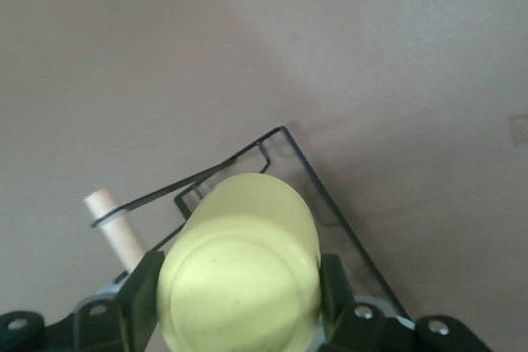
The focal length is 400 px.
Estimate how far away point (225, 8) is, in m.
0.368
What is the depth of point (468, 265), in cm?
32.5
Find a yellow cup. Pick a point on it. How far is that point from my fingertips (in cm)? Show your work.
Where the fingertips would meet: at (245, 272), depth ≈ 16.4 cm
Yellow cup: at (239, 291), depth ≈ 13.3 cm
Forward = object depth - fingertip depth = 13.3 - 16.4 = -3.1 cm
Right of the fingertips ≈ 0.0 cm
Down from the fingertips ≈ -0.4 cm
Total distance = √(forward² + right² + down²) = √((-3.1)² + 0.0² + (-0.4)²) = 3.1 cm
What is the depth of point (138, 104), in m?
0.403
